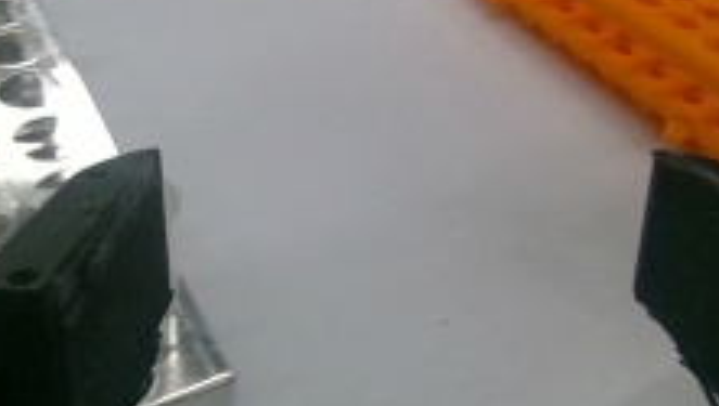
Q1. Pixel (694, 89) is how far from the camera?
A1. 339 millimetres.

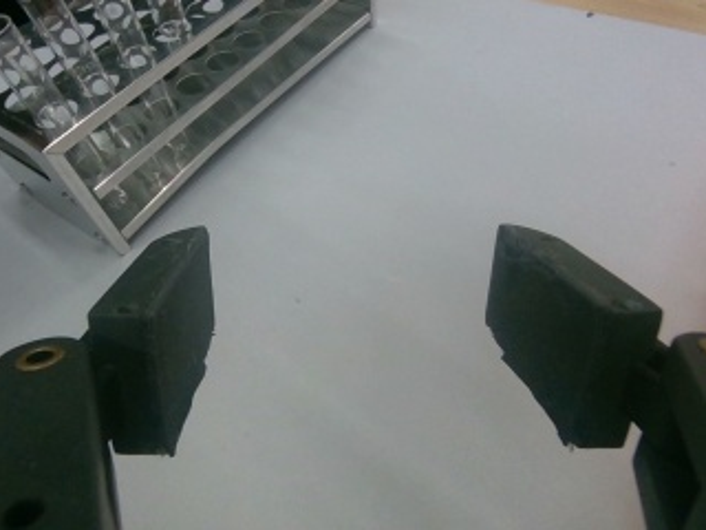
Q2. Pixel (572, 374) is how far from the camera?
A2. 80 millimetres.

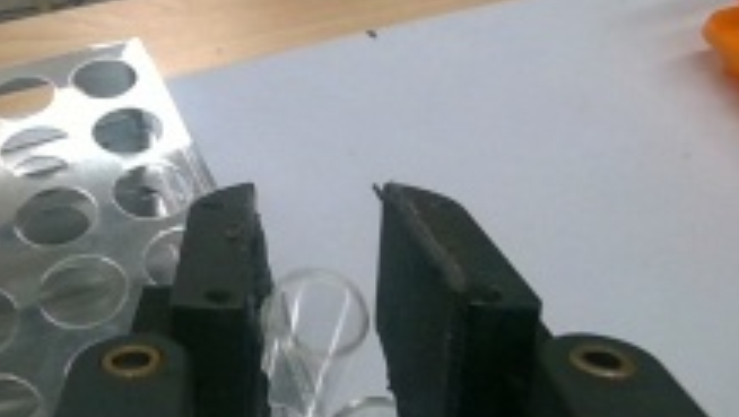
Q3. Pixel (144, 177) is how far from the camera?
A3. 175 millimetres.

